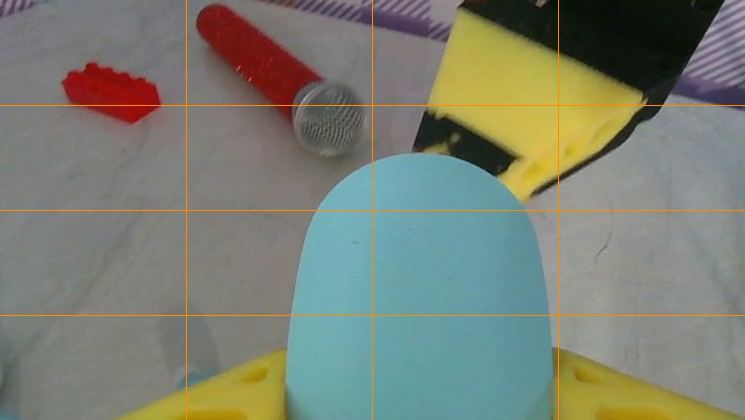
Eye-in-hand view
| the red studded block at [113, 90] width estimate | 0.03 metres |
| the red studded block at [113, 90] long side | 0.07 metres |
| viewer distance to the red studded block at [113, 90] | 0.38 metres |
